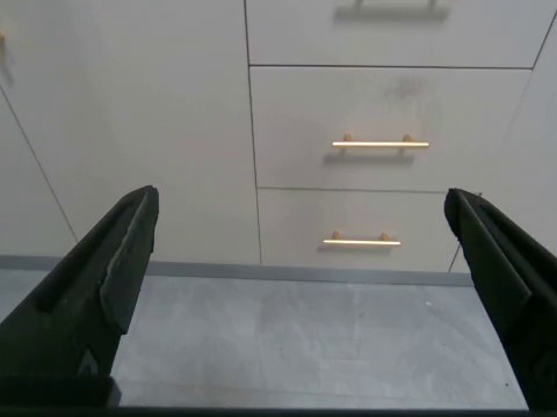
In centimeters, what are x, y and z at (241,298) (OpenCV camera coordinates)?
(-8.3, 20.5, 86.5)

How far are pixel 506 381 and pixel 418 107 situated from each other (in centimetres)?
54.2

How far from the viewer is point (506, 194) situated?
0.644 meters

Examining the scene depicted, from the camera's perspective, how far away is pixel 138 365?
0.761 meters

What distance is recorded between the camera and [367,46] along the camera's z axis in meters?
0.510

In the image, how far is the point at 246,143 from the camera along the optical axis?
618mm

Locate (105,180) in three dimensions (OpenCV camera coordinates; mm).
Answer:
(-318, -52, 695)

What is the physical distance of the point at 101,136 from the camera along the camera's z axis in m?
0.633

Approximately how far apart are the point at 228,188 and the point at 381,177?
266 mm

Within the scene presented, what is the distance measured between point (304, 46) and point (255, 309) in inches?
21.96

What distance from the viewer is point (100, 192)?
0.714m

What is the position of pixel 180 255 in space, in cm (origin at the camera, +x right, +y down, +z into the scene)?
(-20.9, 10.0, 80.9)

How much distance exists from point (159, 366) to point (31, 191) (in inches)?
16.67

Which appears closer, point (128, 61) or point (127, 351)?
point (128, 61)

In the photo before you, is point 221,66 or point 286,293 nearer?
point 221,66

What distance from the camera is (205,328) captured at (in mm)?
814

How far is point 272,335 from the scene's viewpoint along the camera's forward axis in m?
0.794

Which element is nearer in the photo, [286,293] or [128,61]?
[128,61]

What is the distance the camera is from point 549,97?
539 mm

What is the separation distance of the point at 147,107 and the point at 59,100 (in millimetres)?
143

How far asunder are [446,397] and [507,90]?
533 mm
